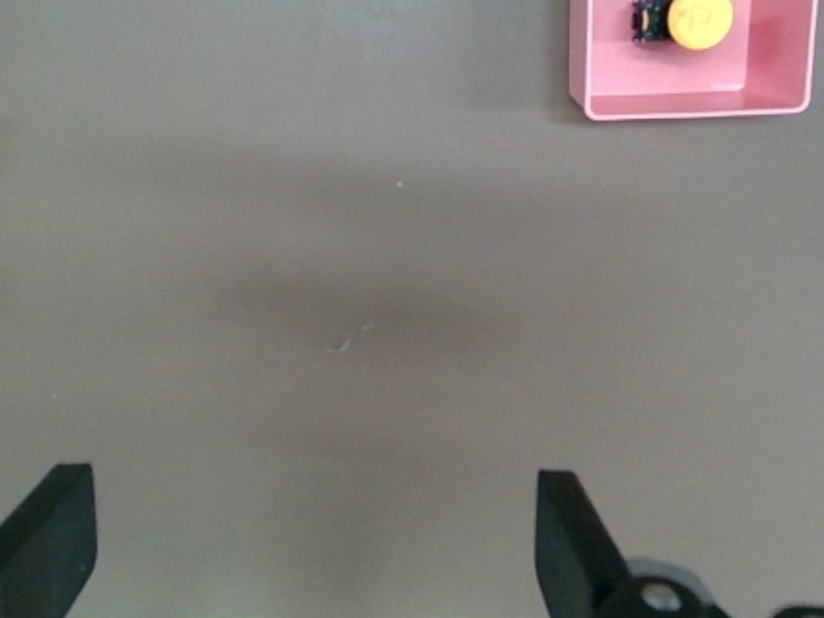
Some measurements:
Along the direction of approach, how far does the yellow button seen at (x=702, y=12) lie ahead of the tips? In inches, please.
Approximately 12.0 in.
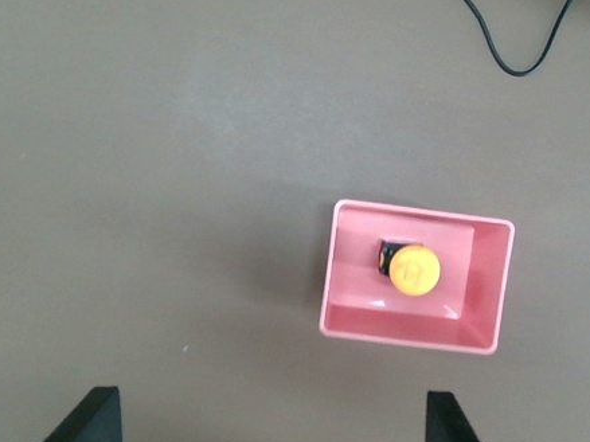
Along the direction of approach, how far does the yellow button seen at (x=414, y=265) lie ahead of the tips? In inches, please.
Approximately 9.1 in.
